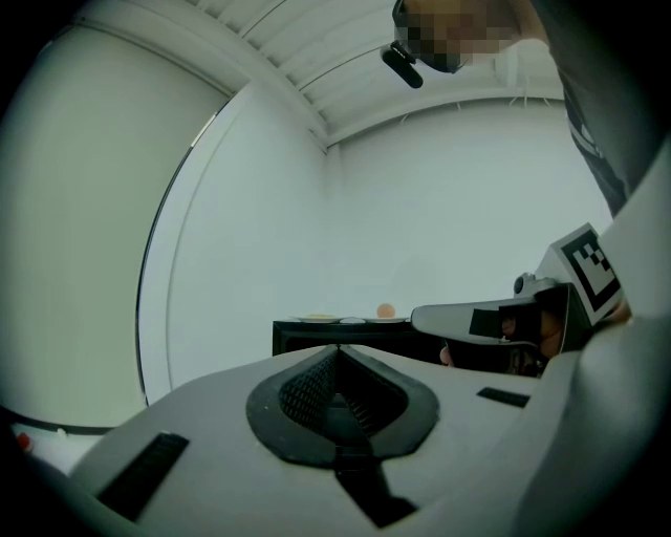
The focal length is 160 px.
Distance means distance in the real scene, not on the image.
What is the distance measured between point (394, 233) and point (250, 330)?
106.0 cm

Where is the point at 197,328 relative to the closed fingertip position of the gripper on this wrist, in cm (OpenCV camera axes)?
(-53.0, 17.4, 35.0)

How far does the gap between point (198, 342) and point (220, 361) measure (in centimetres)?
12.0

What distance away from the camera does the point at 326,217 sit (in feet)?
4.452

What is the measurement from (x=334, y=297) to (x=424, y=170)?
1.223 m

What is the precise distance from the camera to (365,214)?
3.995 feet

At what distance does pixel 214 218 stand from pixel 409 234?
3.692 feet

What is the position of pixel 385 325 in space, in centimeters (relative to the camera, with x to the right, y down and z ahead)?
(10.0, 11.8, 30.7)

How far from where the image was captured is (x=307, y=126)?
1.324 meters

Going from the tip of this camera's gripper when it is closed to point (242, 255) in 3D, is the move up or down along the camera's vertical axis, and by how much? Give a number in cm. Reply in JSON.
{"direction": "up", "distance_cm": 11.5}

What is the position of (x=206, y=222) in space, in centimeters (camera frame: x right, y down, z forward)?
(-55.1, -19.3, 54.3)

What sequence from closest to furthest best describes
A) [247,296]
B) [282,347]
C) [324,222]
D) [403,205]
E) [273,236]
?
[282,347]
[247,296]
[273,236]
[403,205]
[324,222]

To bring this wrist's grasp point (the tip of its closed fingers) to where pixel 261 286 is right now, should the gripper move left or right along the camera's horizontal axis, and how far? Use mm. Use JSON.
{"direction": "left", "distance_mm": 383}

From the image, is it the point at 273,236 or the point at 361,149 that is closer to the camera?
the point at 273,236

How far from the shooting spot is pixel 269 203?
858mm

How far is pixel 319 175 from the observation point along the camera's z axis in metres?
1.384

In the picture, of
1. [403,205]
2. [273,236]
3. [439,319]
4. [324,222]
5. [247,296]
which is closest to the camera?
[439,319]

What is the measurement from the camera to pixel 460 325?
0.319 feet

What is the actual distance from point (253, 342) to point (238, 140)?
1107mm

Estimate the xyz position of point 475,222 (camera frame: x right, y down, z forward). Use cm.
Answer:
(88.4, -29.1, 79.9)

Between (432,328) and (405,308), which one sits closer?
(432,328)

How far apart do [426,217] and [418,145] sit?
2.438 ft

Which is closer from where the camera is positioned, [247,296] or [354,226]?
[247,296]

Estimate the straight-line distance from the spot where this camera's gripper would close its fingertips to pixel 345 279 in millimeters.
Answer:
1074

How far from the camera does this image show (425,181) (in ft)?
3.338

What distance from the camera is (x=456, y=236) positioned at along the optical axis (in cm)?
85.6

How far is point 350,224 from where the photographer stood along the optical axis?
49.69 inches
